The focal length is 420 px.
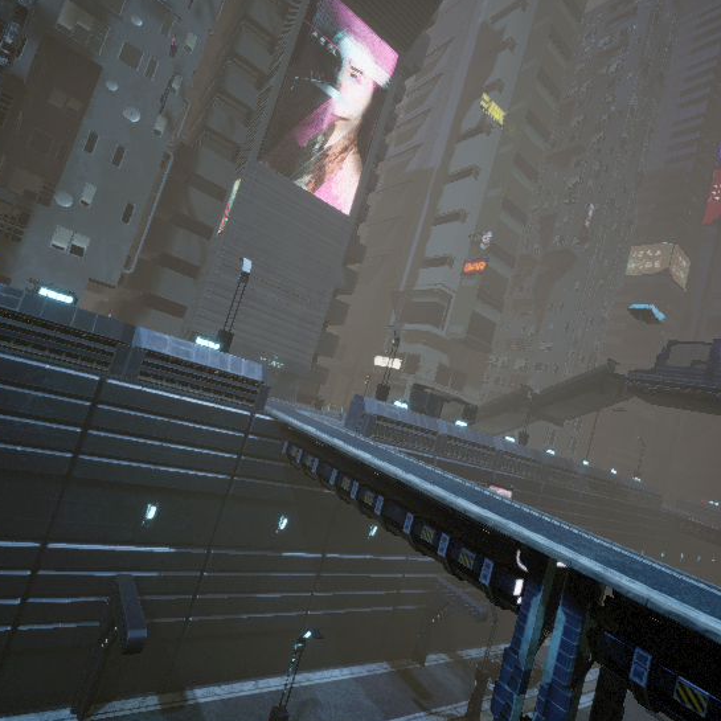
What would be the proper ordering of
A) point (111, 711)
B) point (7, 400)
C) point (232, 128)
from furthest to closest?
1. point (232, 128)
2. point (111, 711)
3. point (7, 400)

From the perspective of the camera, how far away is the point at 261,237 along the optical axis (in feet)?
95.6

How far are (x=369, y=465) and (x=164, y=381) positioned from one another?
9024 millimetres

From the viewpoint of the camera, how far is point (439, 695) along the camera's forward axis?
2331 cm

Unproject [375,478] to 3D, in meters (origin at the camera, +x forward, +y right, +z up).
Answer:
(13.54, 0.42, -3.72)

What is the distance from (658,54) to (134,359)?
8937cm

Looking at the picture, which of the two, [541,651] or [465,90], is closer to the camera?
[541,651]

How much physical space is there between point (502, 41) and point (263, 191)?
47.7 meters

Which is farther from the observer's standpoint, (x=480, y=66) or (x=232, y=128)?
(x=480, y=66)

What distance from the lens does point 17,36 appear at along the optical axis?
20.1 m

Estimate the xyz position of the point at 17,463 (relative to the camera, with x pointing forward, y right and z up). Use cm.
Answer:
(1361, -1141, -342)

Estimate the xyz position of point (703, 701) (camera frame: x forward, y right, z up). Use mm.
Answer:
(6944, 5291, -5289)

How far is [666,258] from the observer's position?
259 ft

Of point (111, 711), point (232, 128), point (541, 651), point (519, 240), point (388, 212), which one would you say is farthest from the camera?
point (388, 212)

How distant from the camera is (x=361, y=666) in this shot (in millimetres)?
23554

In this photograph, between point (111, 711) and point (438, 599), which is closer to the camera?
point (111, 711)

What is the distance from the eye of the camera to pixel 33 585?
14264mm

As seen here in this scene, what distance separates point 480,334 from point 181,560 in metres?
43.6

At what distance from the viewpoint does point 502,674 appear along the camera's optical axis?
9.19 metres

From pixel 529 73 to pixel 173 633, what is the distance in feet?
221

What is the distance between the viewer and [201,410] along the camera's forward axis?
16988 millimetres

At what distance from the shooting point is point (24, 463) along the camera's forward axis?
1371cm

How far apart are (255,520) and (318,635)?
589 centimetres
